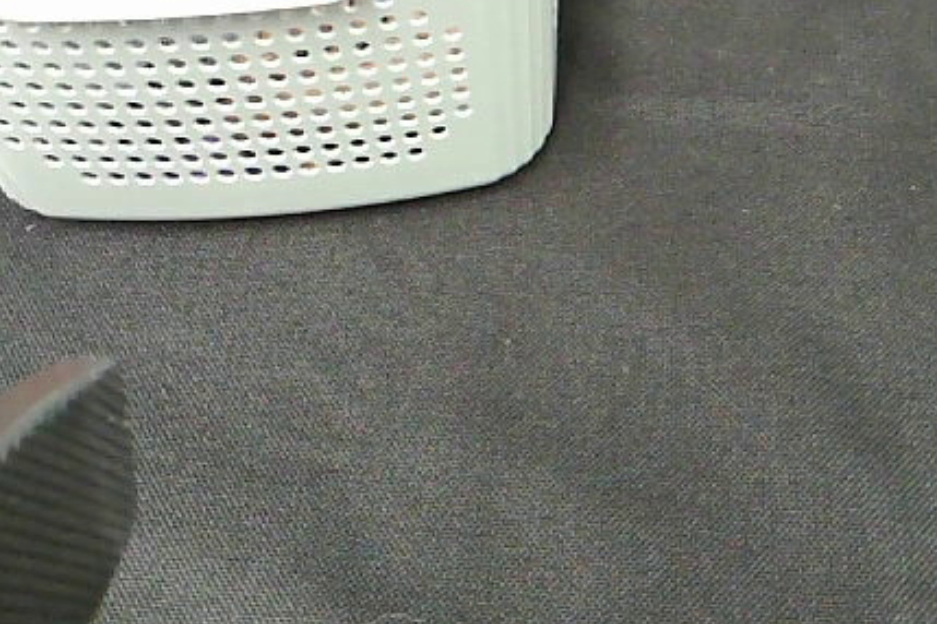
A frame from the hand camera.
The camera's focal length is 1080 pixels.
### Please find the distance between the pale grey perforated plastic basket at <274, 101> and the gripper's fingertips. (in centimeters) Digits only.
28.7

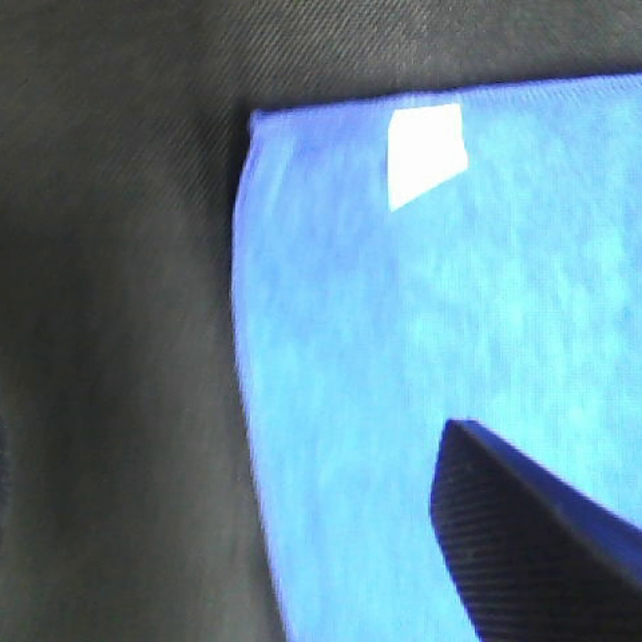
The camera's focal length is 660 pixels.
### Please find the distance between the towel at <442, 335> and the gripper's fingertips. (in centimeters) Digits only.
14.1

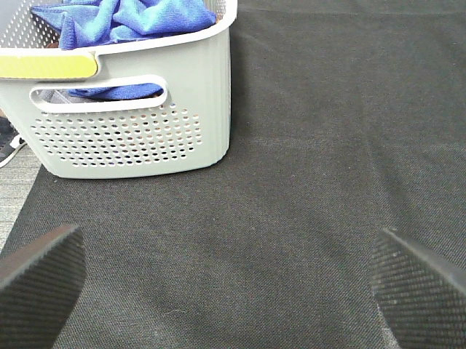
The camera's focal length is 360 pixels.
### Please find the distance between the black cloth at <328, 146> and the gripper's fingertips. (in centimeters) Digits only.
37.6

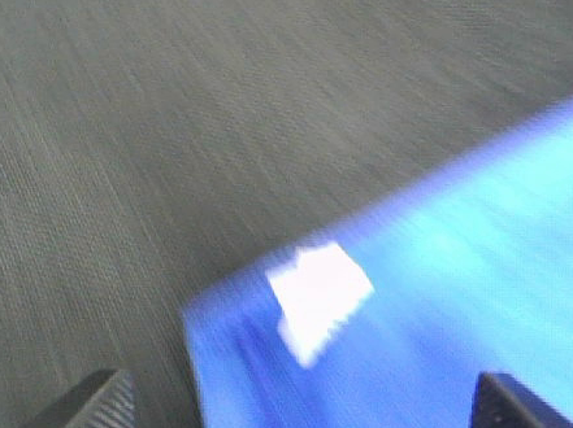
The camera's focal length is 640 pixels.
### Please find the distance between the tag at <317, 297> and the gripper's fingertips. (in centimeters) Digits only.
8.0

